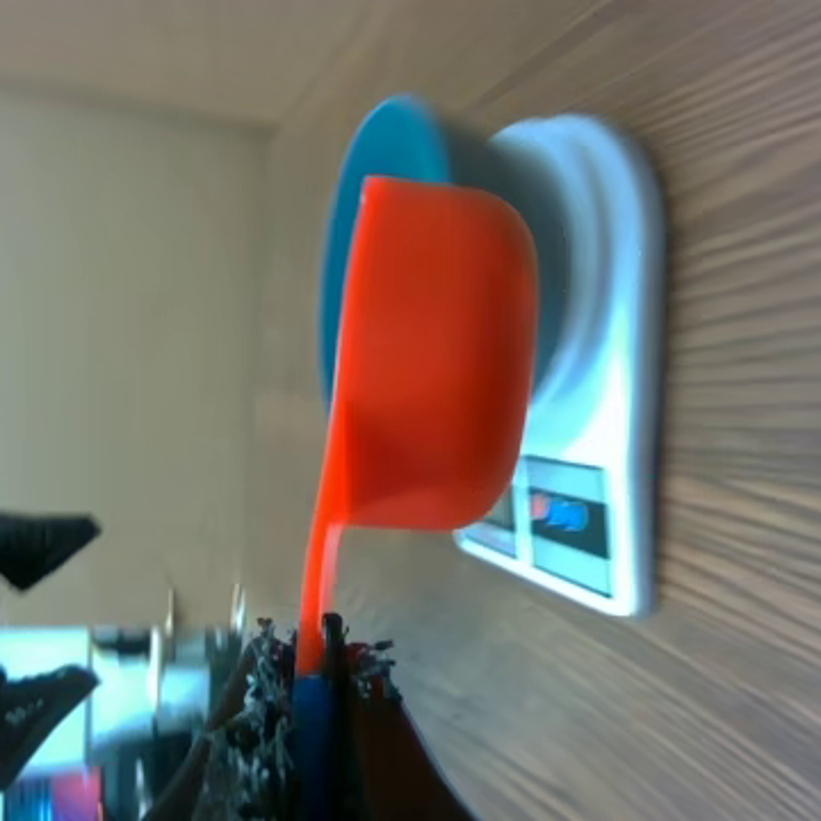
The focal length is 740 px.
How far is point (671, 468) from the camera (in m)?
0.295
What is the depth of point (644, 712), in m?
0.304
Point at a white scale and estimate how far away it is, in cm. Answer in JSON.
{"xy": [568, 532], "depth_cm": 32.9}
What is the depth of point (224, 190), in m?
1.089
